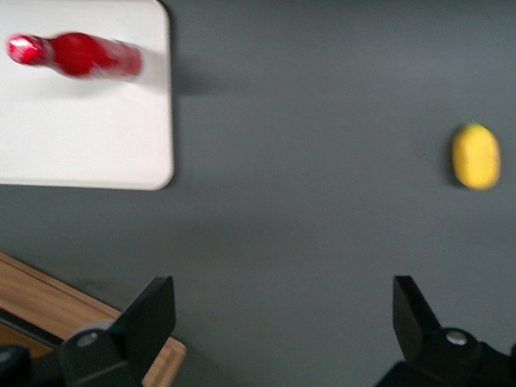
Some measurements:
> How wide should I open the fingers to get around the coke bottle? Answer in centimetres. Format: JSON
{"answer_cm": 5}
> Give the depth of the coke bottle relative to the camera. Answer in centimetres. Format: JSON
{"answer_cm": 38}
